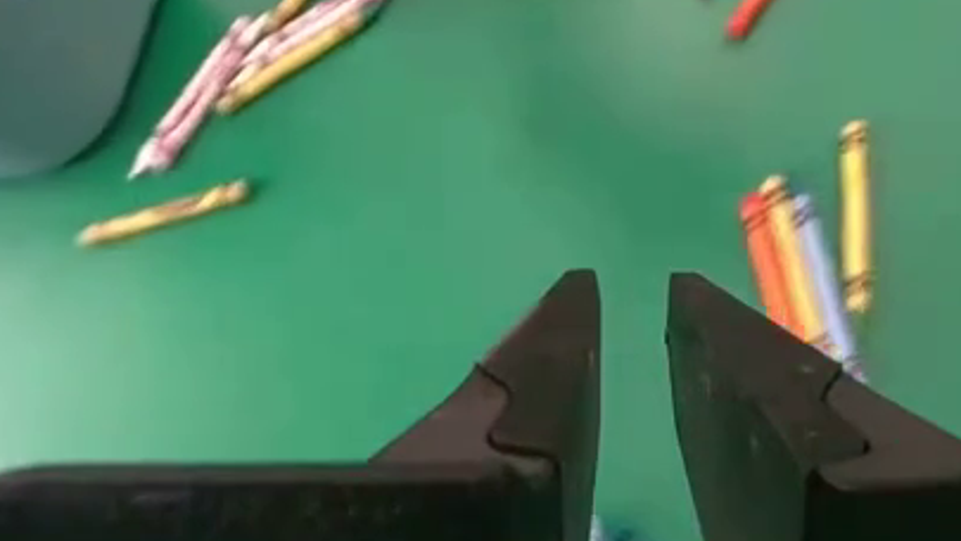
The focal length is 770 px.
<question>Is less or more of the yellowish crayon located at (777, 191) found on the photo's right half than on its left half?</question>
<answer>More</answer>
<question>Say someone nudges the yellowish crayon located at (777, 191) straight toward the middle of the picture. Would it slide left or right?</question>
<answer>Left</answer>
